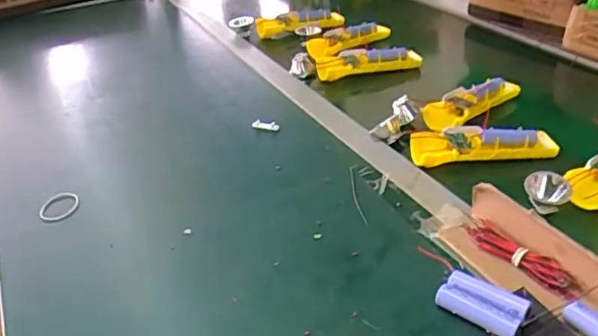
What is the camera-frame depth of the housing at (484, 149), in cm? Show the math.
Edges: (409, 151), (553, 139)
Real span across the line of sight ~ 16.4 cm
Span in pixels = sqrt((553 - 409)**2 + (151 - 139)**2) = 144 px
Focal length ~ 560 px
Distance = focal length * real span / span in pixels = 560 * 16.4 / 144 = 63.8 cm
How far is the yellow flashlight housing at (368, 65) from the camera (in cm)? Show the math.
Edges: (315, 70), (418, 54)
Real span across the line of sight ~ 16.0 cm
Span in pixels = sqrt((418 - 315)**2 + (70 - 54)**2) = 104 px
Distance = focal length * real span / span in pixels = 560 * 16.0 / 104 = 86.2 cm
